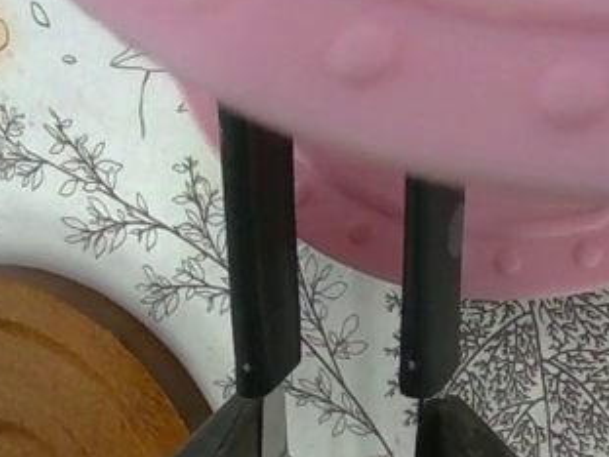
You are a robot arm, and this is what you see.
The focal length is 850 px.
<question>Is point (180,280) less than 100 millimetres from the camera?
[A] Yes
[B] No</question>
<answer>B</answer>
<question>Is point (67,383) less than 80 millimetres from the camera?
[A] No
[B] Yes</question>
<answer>A</answer>
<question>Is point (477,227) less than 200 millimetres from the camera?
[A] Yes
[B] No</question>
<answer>A</answer>
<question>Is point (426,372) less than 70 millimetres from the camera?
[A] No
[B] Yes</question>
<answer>A</answer>
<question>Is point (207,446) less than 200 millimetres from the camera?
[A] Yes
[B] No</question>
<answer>A</answer>
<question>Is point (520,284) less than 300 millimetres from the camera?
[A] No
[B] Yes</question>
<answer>B</answer>
